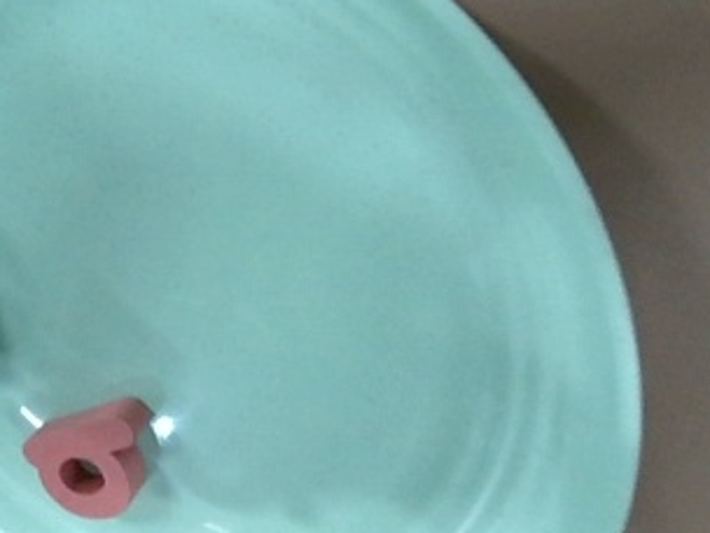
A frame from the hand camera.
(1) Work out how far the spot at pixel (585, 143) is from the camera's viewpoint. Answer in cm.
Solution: 16.2
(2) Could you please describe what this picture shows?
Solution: The picture shows part of a glossy pale green plate on a brownish surface, with a small reddish-pink piece that has a round hole in it lying on the plate near the lower left.
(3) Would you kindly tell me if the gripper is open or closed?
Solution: I'm afraid the gripper isn't visible in this photo, so I can't tell whether it is open or closed.
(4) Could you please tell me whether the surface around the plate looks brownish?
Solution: Yes, the surface around it looks brownish.
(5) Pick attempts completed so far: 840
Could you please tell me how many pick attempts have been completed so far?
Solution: So far, 840 pick attempts have been completed.
